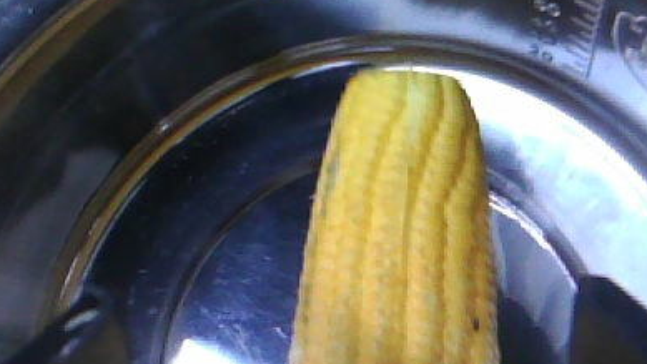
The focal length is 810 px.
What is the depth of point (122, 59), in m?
0.22
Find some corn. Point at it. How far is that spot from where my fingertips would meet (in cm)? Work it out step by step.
Where the fingertips would meet: pixel (347, 340), depth ~ 11.7 cm
Corn: pixel (395, 319), depth ~ 17.2 cm
Ahead = object depth - fingertip depth = 17.2 - 11.7 = 5.5 cm
Right of the fingertips ~ 1.0 cm
Down from the fingertips ~ 1.1 cm
Total distance = sqrt(ahead**2 + right**2 + down**2) = sqrt(5.5**2 + 1.0**2 + 1.1**2) = 5.7 cm
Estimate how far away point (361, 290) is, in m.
0.18
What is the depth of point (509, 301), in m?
0.23
